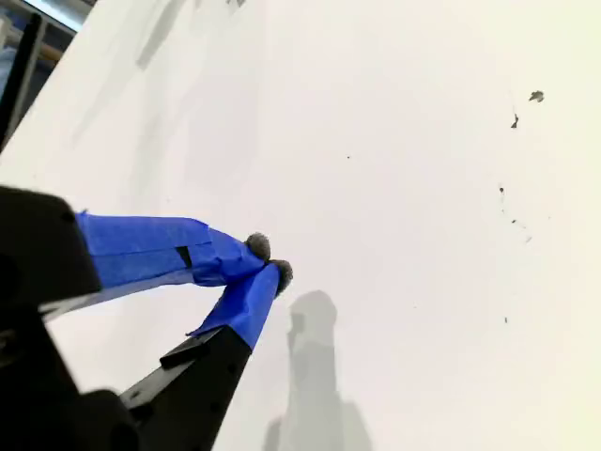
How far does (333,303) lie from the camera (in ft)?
0.477

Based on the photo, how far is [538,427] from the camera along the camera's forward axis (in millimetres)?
96

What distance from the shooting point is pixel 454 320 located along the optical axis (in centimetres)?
11.4

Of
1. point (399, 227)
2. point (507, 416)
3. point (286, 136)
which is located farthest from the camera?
point (286, 136)

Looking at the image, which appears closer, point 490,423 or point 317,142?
point 490,423

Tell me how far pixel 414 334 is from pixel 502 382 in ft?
0.084

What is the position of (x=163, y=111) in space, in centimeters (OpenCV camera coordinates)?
(-9.9, -8.0, 30.1)

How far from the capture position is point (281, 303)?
164mm

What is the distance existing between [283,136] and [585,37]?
11.7cm

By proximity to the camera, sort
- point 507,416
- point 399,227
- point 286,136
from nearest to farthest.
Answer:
point 507,416
point 399,227
point 286,136

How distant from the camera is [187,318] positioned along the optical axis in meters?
0.203

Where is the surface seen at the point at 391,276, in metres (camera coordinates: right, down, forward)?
(0.027, 0.016, 0.132)

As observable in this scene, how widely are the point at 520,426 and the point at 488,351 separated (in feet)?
0.057

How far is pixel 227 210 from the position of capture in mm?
208

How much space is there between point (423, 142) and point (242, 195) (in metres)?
0.096

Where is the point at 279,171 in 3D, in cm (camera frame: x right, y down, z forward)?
(-1.1, -2.3, 18.7)

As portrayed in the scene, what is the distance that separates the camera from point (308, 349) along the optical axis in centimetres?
14.8

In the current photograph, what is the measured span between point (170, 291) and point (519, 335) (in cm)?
16.6

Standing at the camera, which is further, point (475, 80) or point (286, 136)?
point (286, 136)

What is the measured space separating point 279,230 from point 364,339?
62 millimetres

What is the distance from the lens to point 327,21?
190 millimetres

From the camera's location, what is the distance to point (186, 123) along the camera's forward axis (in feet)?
0.889

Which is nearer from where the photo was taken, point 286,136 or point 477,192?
point 477,192
